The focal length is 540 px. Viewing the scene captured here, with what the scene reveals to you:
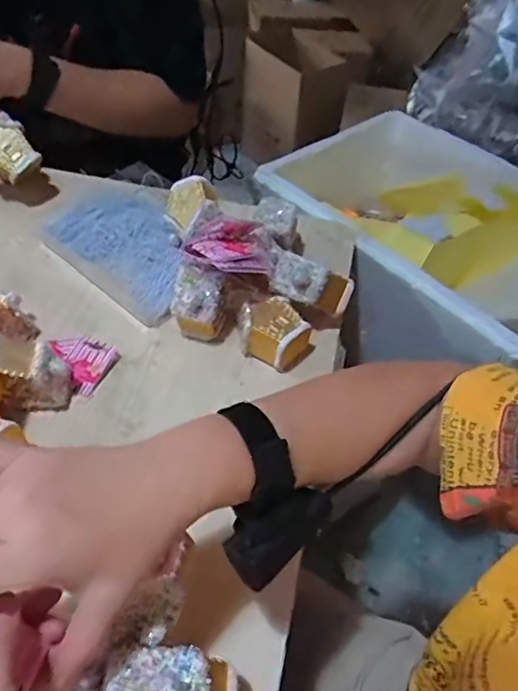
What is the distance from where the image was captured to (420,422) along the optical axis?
1.221ft

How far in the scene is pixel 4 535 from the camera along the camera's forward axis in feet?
0.87

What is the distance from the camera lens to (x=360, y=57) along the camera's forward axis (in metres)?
2.35

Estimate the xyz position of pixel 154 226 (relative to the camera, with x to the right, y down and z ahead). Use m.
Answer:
(-0.129, -0.147, 0.672)

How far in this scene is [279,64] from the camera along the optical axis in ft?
5.78

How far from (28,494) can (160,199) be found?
1.842 feet

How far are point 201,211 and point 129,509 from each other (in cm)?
41.9

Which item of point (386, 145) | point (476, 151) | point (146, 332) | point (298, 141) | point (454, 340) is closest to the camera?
point (146, 332)

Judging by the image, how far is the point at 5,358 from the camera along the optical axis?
19.52 inches

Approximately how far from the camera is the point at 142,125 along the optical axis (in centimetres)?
78.5

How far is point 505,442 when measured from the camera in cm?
31.6

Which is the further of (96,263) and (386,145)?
(386,145)

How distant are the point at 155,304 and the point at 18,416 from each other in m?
0.18

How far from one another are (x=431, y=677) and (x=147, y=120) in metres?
0.74

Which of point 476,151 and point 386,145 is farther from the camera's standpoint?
point 386,145

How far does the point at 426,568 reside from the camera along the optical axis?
1.17 meters

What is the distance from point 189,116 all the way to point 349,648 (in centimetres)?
73.2

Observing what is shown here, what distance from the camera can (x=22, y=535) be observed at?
0.857 feet

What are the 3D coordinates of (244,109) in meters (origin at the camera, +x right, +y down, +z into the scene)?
(-0.053, -0.871, 1.989)

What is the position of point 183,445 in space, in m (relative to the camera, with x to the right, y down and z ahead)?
(-0.042, 0.055, 0.302)

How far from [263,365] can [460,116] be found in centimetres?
201.8

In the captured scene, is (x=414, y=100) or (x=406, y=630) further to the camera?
(x=414, y=100)

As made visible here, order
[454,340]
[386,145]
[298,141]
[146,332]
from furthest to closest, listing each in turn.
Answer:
[298,141]
[386,145]
[454,340]
[146,332]
